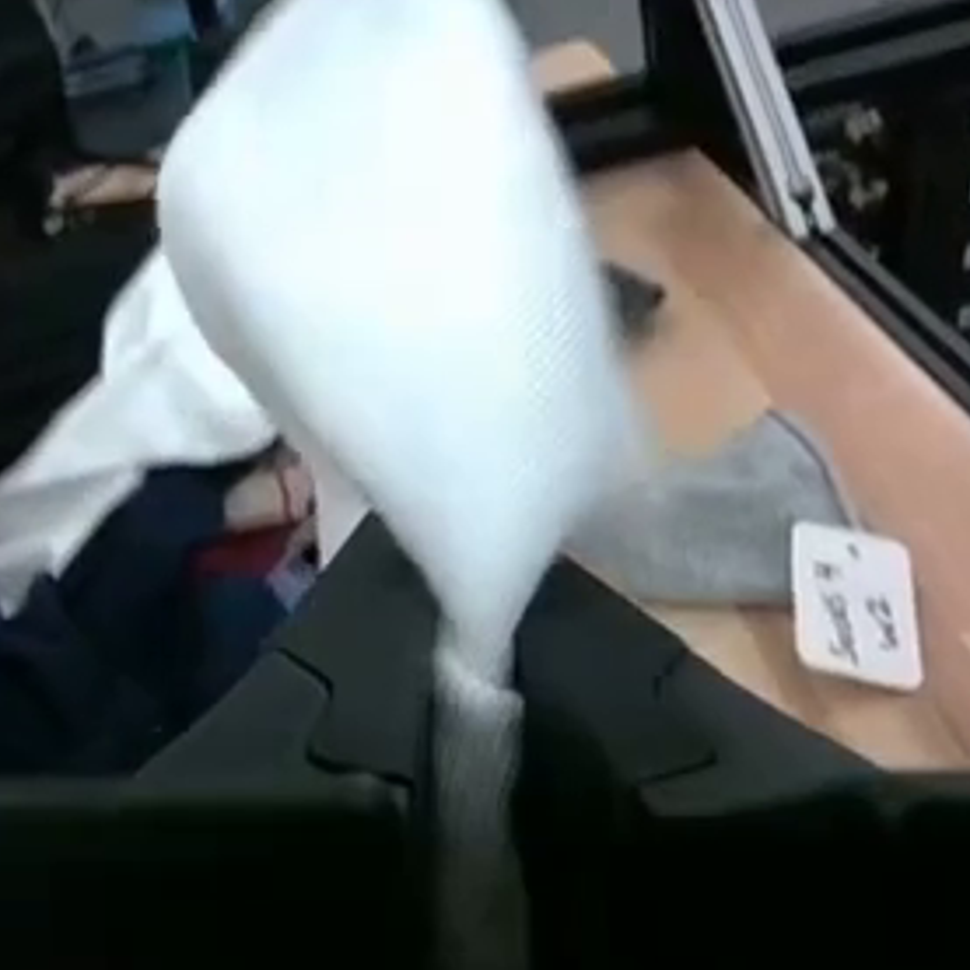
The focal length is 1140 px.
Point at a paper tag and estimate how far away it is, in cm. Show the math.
Location: (856, 597)
Edges: (792, 609), (914, 602)
Size in pixels = sqrt((914 - 792)^2 + (609 - 602)^2) = 122 px
Actual size: about 3.6 cm
Distance = focal length * actual size / size in pixels = 1140 * 3.6 / 122 = 33.6 cm
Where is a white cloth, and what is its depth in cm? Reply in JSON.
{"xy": [485, 660], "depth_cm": 8.5}
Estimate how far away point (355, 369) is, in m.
0.096
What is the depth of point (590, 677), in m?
0.070
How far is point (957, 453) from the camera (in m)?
0.375
